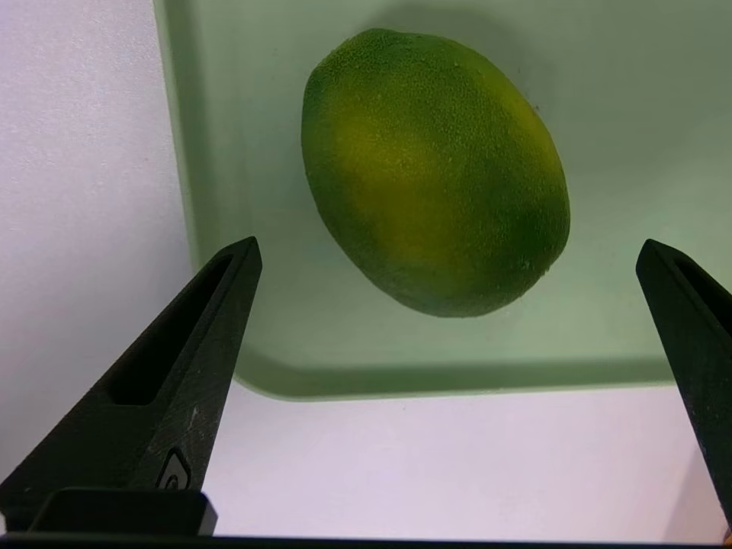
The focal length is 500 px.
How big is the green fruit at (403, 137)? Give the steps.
Real size ≈ 7.9 cm
Opposite edges: (334, 50), (526, 290)
Size in the image = √((526 - 334)² + (290 - 50)²) = 307 px
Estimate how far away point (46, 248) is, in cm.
17.0
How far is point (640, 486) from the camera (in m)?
0.27
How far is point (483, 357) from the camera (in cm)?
21.3
